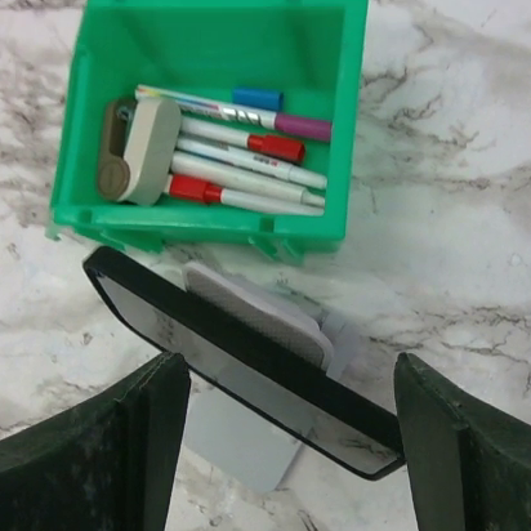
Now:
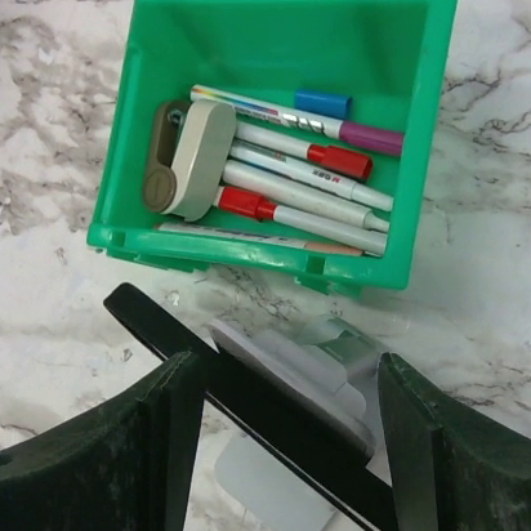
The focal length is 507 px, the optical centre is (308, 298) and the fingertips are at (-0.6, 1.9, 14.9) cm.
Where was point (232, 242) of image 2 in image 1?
[190, 214]
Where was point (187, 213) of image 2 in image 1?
[140, 200]
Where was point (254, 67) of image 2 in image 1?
[194, 68]
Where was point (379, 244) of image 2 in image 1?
[317, 212]
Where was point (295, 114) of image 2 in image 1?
[234, 108]
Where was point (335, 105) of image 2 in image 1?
[269, 99]
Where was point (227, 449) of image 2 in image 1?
[195, 409]
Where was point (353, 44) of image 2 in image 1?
[283, 44]
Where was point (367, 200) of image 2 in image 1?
[303, 180]
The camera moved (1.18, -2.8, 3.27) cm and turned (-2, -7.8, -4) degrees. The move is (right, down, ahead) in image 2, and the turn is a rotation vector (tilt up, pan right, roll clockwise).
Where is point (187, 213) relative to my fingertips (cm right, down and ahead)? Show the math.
Match in image 1: (140, 200)
Lens distortion: small
Corrected for the turn = (140, 200) rotated by (2, 7.8, 4) degrees = (220, 176)
Shift in y = 176 − 213 = -37 px
Pixels from centre = 176 − 298 = -122 px
Depth = (focal length × move down − pixels from centre × move ahead) / shift = (507 × (-2.8) − (-122) × 3.27) / (-37) = (-1419.6 − (-398.94)) / (-37) = -1020.66 / (-37) = 27.6 cm
Right of the camera = (x − centre x) × depth / focal length = (187 − 308) × 27.6 / 507 = -6.6 cm
Down from the camera = (y − centre y) × depth / focal length = (213 − 298) × 27.6 / 507 = -4.6 cm
Offset = (right, down, depth) − fingertips = (-6.6, -4.6, 27.6) − (-0.6, 1.9, 14.9) = (-6.0, -6.5, 12.7) cm
Between the fingers? no
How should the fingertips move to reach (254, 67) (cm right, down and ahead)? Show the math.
Match in image 1: (194, 68)
Lens distortion: small
Corrected for the turn = (194, 68) rotated by (2, 7.8, 4) degrees = (280, 46)
Shift in x = 280 − 254 = 26 px
Pixels from centre = 280 − 308 = -28 px
Depth = (focal length × move right − pixels from centre × move ahead) / shift = (507 × 1.18 − (-28) × 3.27) / 26 = (598.26 − (-91.56)) / 26 = 689.82 / 26 = 26.5 cm
Right of the camera = (x − centre x) × depth / focal length = (254 − 308) × 26.5 / 507 = -2.8 cm
Down from the camera = (y − centre y) × depth / focal length = (67 − 298) × 26.5 / 507 = -12.1 cm
Offset = (right, down, depth) − fingertips = (-2.8, -12.1, 26.5) − (-0.6, 1.9, 14.9) = (-2.2, -14.0, 11.6) cm
Between the fingers? no
